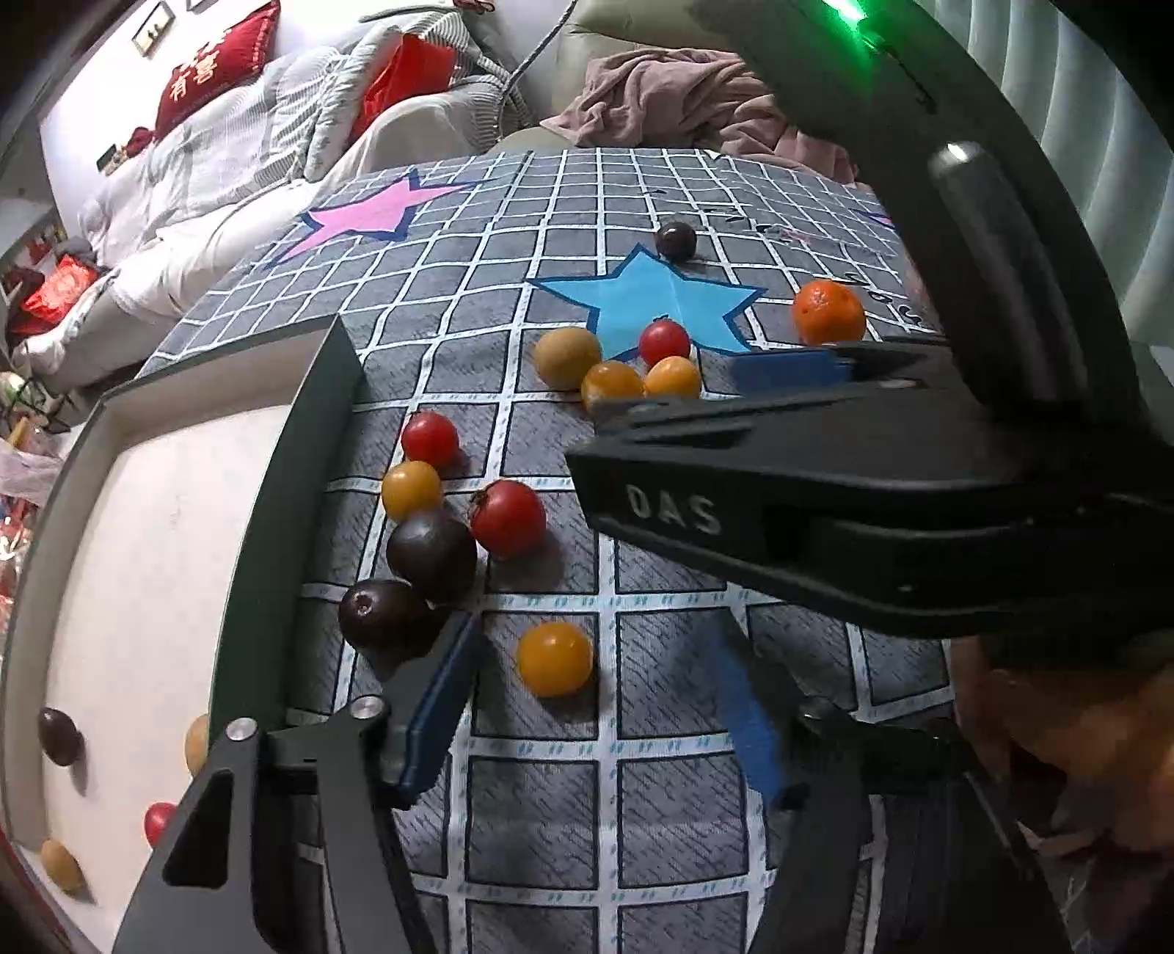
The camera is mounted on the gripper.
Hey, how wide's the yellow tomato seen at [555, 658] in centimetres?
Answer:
2.0
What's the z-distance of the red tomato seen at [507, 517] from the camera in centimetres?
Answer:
12.4
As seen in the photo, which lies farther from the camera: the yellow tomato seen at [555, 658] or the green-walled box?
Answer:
green-walled box
